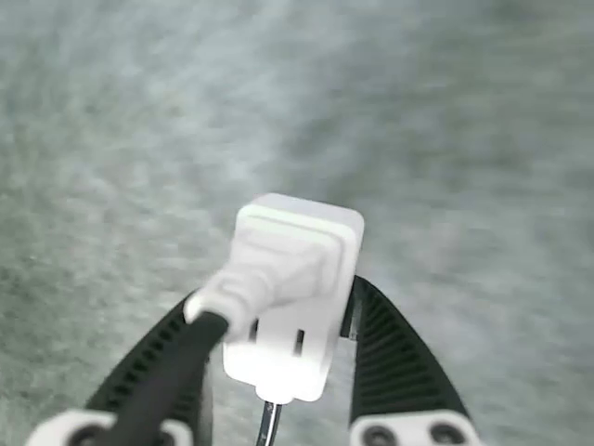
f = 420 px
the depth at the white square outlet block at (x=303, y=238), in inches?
about 4.2 inches
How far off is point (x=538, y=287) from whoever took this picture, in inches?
about 6.6 inches
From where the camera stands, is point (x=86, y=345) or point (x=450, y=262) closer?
point (x=450, y=262)
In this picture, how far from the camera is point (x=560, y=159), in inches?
about 5.9 inches
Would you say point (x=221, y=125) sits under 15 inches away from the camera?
yes
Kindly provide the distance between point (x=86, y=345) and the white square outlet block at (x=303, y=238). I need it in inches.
about 5.5 inches
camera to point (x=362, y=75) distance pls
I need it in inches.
about 5.7 inches
